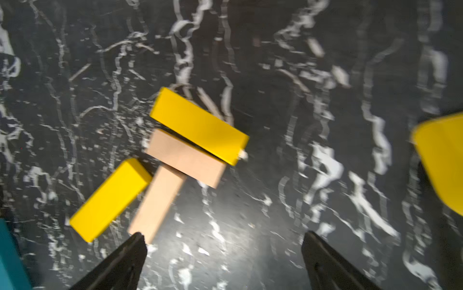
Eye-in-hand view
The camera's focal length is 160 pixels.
* **in-plane offset from the gripper axis to the tan bar at <167, 148>:** left 58 mm, then up 15 mm
* **fingers to the tan bar at <167, 148> forward along the gripper's axis:** 80 mm
